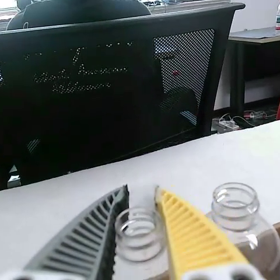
Q1. Depth reading at the point at <114, 102>? A rough figure will do. Tell me briefly.
A1. The camera is separated from the point at <114, 102> by 46 cm.

Q2. How far into the scene is the point at <242, 66>, counting from the camera? A rough figure will do. Tell me briefly.
A2. In this image, the depth of the point at <242, 66> is roughly 183 cm.

Q3. How far is the point at <22, 240> located from the point at <60, 48>? A rough figure will do. Tell me briefly.
A3. distance from the point at <22, 240> to the point at <60, 48> is roughly 26 cm

Q4. the depth at the point at <60, 48>? A rough figure will do. Tell me briefly.
A4. From the viewpoint of this photo, the point at <60, 48> is 38 cm away.

